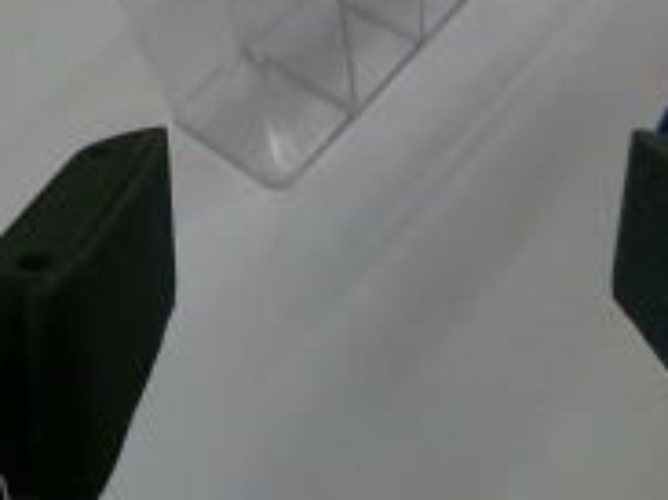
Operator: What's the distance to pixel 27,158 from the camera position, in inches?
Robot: 11.9 in.
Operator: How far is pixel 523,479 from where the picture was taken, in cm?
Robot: Roughly 23.1 cm from the viewpoint.
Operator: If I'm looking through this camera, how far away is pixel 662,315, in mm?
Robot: 99 mm or so.
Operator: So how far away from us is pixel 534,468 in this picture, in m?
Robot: That's 0.232 m.
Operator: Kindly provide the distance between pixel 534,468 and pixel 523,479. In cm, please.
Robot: About 0.5 cm.
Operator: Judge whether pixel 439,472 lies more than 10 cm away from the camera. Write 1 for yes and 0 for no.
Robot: 1
